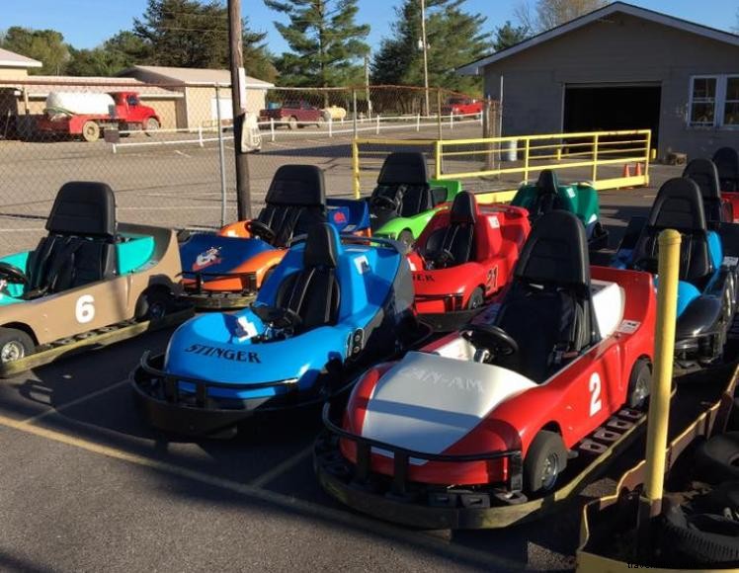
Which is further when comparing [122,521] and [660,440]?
[122,521]

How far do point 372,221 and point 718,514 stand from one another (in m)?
7.14

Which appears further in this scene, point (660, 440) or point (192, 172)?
point (192, 172)

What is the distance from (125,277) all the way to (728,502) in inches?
211

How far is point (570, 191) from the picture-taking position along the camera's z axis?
36.0 ft

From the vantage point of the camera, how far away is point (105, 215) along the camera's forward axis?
7262 millimetres

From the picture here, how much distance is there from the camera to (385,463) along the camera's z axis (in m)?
3.97

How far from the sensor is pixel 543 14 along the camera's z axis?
213 ft

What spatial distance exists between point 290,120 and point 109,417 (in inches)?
1521

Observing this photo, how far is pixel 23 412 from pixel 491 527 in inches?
139

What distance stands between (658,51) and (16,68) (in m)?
31.2

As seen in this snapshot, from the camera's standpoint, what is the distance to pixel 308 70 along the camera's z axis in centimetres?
5719

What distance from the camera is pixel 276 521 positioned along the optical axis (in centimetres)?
407

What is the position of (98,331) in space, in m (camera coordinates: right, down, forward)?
(-2.38, 0.39, 6.97)

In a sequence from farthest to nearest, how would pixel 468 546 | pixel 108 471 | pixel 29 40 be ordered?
pixel 29 40, pixel 108 471, pixel 468 546

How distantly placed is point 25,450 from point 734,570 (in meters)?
4.03

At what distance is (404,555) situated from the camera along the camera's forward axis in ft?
12.3

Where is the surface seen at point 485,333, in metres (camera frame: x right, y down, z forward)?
(0.67, 0.27, 4.58)

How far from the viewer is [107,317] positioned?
707 cm

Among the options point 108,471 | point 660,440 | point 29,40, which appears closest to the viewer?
point 660,440

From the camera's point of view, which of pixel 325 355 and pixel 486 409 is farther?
pixel 325 355

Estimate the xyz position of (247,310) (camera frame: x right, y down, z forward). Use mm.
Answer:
(-903, 179, 5883)

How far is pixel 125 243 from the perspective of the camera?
7.54 m
